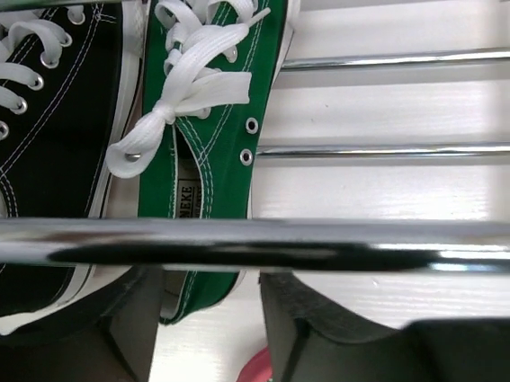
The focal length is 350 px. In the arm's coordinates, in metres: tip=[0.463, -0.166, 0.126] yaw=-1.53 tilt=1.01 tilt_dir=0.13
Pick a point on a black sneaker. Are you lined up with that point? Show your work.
Black sneaker: pixel (34, 162)
Going straight down, the gripper lands at: (210, 259)
Offset right in the picture ≈ -0.097 m
Offset up in the picture ≈ 0.052 m
Picture right, in the arm's axes = (cos(yaw), sin(yaw)) = (cos(-1.53), sin(-1.53)) = (0.041, -0.999)
Picture up, in the arm's axes = (-sin(yaw), cos(yaw)) = (0.999, 0.041)
Move = offset right × picture right + offset up × picture up = -0.097 × (0.041, -0.999) + 0.052 × (0.999, 0.041) = (0.048, 0.099) m
New position = tip + move = (0.463, -0.166) + (0.048, 0.099) = (0.511, -0.067) m
Length of the move = √(0.048² + 0.099²) = 0.110 m
Lined up (within 0.02 m)? 0.110 ≥ 0.02, so no
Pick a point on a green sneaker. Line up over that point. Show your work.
Green sneaker: pixel (214, 135)
Going straight down, the gripper lands at: (210, 259)
Offset right in the picture ≈ 0.000 m
Offset up in the picture ≈ 0.058 m
Picture right, in the arm's axes = (cos(yaw), sin(yaw)) = (cos(-1.53), sin(-1.53)) = (0.041, -0.999)
Picture up, in the arm's axes = (-sin(yaw), cos(yaw)) = (0.999, 0.041)
Move = offset right × picture right + offset up × picture up = 0.000 × (0.041, -0.999) + 0.058 × (0.999, 0.041) = (0.058, 0.002) m
New position = tip + move = (0.463, -0.166) + (0.058, 0.002) = (0.521, -0.164) m
Length of the move = √(0.058² + 0.002²) = 0.058 m
Lined up before moving (within 0.02 m)? 0.058 ≥ 0.02, so no
